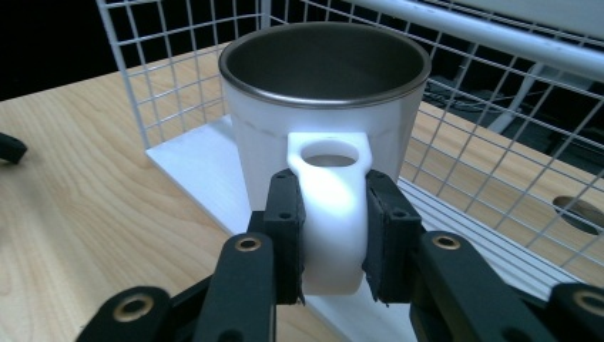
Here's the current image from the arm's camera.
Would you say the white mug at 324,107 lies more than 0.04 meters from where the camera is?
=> yes
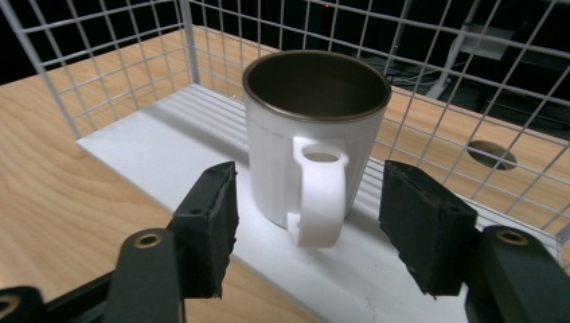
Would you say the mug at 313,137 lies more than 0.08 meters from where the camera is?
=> yes
